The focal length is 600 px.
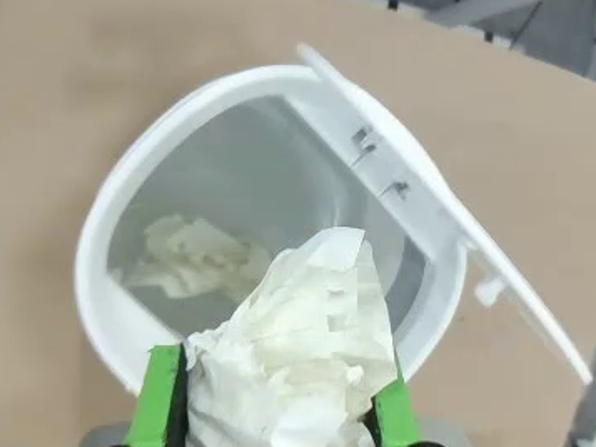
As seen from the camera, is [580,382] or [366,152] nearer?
[366,152]

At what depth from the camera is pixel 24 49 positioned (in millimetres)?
294

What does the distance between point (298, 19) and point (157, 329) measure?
199 mm

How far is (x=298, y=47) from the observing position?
1.087ft

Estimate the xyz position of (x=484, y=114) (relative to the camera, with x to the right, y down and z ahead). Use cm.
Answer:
(11.8, -7.0, 36.8)

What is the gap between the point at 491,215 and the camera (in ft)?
1.248

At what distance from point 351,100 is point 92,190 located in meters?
0.174

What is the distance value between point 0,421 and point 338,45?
0.297 m

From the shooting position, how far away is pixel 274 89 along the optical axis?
0.665ft

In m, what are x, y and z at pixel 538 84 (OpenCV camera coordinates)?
(0.159, -0.094, 0.375)

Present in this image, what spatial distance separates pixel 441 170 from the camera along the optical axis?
36.6 cm

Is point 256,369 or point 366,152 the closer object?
point 256,369

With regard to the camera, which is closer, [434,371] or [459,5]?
[434,371]

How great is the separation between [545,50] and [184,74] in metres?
1.276

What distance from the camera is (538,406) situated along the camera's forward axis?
1.372ft

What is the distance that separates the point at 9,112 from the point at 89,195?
64mm

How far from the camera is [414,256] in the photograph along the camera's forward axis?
0.832 ft

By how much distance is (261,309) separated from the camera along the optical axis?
133 millimetres

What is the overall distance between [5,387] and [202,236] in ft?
0.495

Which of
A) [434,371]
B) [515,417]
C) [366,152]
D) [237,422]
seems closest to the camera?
[237,422]

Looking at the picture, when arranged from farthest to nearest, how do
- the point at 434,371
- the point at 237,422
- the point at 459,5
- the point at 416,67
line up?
the point at 459,5
the point at 434,371
the point at 416,67
the point at 237,422

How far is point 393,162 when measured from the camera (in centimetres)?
21.5

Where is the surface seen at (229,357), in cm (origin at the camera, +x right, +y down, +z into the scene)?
(-1.5, 2.9, 12.8)
